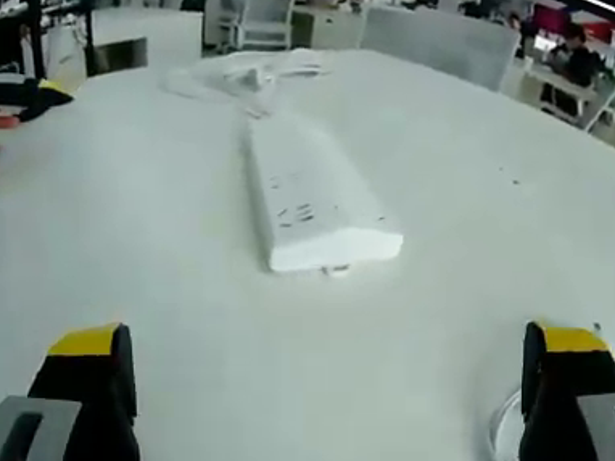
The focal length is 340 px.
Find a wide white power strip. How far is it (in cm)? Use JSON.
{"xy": [322, 218], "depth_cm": 21.9}
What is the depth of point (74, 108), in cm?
41.0
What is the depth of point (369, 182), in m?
0.33
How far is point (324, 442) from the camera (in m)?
0.12
